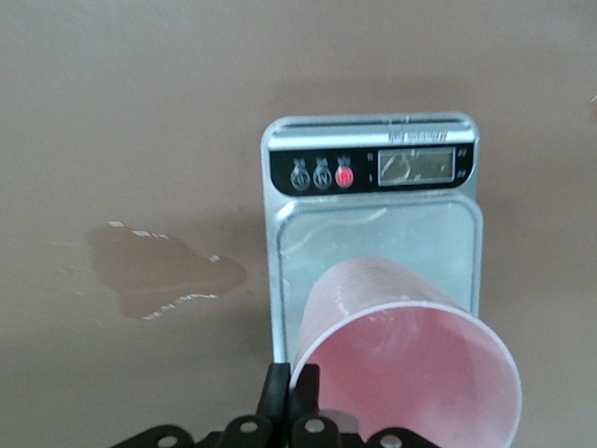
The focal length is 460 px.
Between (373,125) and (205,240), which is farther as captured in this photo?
(205,240)

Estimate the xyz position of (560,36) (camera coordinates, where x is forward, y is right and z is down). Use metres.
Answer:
(0.314, 0.186, -0.133)

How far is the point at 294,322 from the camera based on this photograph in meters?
0.309

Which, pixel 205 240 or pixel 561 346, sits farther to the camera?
pixel 561 346

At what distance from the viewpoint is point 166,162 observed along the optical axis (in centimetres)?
30.4

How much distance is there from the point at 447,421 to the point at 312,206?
154mm

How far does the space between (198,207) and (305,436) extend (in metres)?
0.222

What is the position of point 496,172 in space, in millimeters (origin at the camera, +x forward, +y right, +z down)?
(335, 147, -38)

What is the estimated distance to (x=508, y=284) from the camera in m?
0.361

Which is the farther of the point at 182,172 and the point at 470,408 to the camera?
the point at 182,172

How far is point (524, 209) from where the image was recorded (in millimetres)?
346

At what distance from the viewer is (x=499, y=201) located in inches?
13.45

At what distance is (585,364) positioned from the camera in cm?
39.3

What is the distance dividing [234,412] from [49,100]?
25.4cm

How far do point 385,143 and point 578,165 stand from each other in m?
0.165

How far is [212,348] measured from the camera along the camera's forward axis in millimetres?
343

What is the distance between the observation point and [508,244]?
1.155 ft

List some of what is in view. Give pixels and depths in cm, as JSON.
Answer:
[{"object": "pink cup", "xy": [410, 374], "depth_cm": 21.7}]
